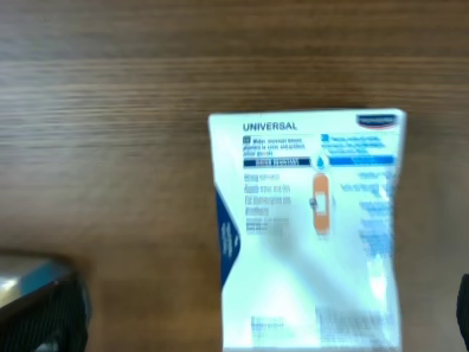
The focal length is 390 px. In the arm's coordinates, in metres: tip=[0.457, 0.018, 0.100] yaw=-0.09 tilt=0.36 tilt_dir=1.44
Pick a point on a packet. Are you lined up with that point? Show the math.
Packet: at (306, 164)
Where the gripper would land: (280, 223)
Gap right in the image ≈ 0.011 m
Gap up in the image ≈ 0.025 m
Image right, in the arm's axes = (cos(yaw), sin(yaw)) = (cos(-0.09), sin(-0.09)) = (0.996, -0.090)
Image up, in the arm's axes = (-sin(yaw), cos(yaw)) = (0.090, 0.996)
Move = gap right * image right + gap up * image up = 0.011 * (0.996, -0.090) + 0.025 * (0.090, 0.996) = (0.013, 0.024) m
Target = tip + move = (0.457, 0.018) + (0.013, 0.024) = (0.470, 0.042) m
Distance to move = sqrt(0.013^2 + 0.024^2) = 0.027 m
Lined up (within 0.02 m)? 0.027 >= 0.02, so no
